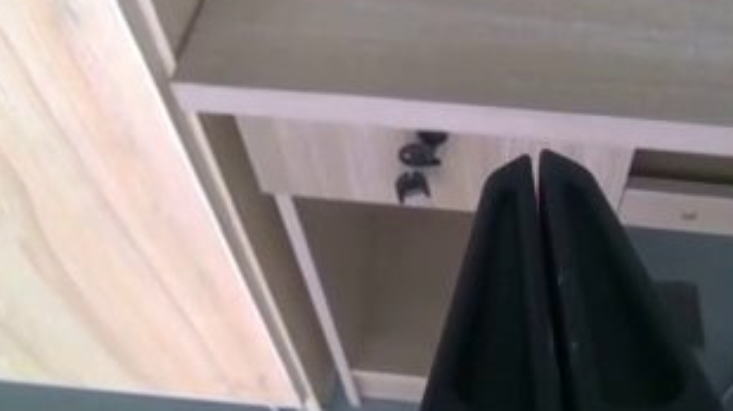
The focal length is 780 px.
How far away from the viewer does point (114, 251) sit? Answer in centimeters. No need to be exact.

78 centimeters

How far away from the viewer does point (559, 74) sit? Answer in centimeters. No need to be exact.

52 centimeters

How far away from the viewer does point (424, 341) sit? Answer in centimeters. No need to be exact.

109 centimeters

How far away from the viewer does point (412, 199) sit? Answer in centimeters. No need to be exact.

62 centimeters

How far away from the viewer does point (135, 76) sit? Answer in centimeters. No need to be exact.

56 centimeters

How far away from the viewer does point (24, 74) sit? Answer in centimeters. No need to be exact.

58 centimeters

